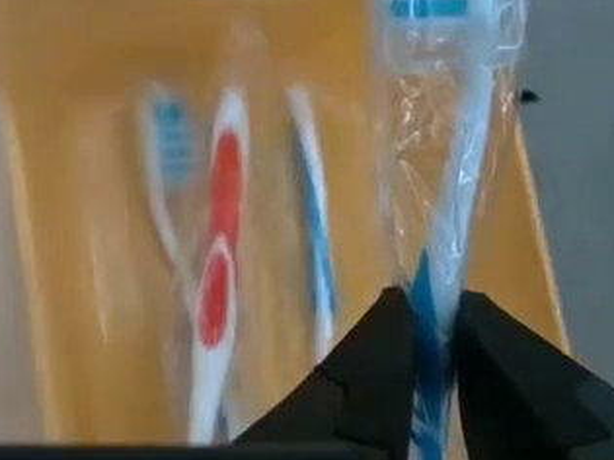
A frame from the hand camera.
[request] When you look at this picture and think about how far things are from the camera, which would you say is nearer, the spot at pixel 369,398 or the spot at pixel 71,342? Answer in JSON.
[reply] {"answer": "spot at pixel 369,398"}
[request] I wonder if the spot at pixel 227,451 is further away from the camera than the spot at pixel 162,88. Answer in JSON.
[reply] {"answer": false}
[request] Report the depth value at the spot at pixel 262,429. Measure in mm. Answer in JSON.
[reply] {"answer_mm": 63}
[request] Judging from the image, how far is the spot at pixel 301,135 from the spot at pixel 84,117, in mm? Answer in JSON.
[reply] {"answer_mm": 76}
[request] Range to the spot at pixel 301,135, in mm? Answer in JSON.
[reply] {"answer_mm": 245}
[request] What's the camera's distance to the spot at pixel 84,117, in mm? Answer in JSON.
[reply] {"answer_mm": 217}
